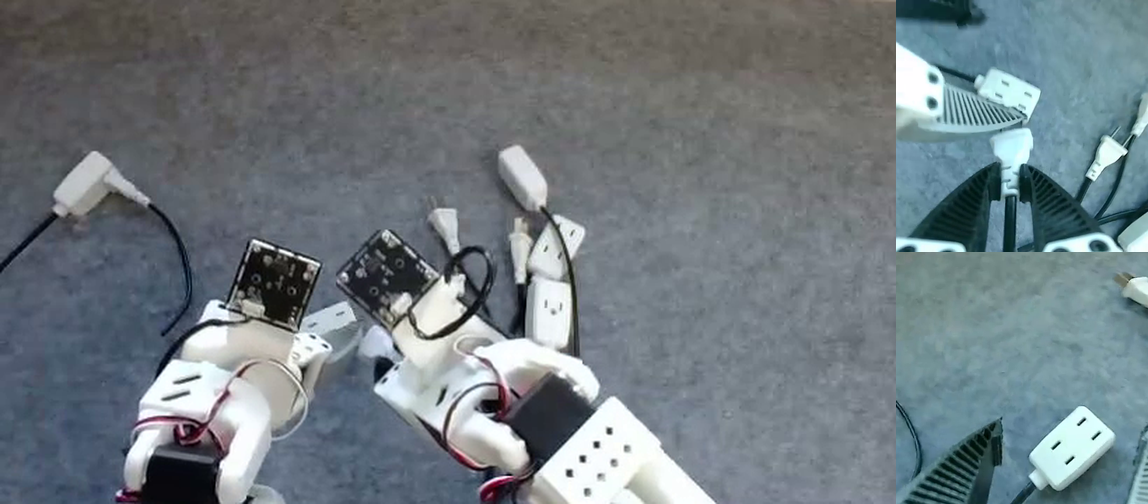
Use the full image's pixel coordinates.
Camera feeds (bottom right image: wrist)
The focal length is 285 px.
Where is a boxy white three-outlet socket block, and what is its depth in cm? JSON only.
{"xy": [1072, 449], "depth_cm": 16.3}
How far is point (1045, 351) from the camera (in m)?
0.21
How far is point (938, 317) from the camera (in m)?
0.25
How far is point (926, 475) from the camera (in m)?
0.09
